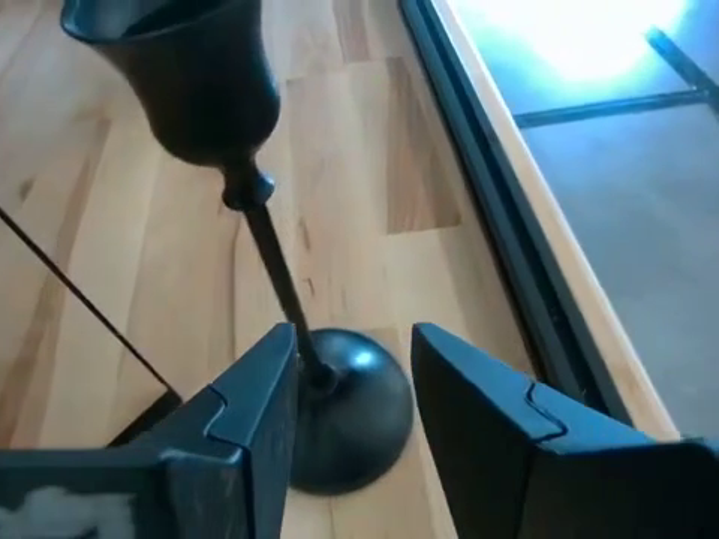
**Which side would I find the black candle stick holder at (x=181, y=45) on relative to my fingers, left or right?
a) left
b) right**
a

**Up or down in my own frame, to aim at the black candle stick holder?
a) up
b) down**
a

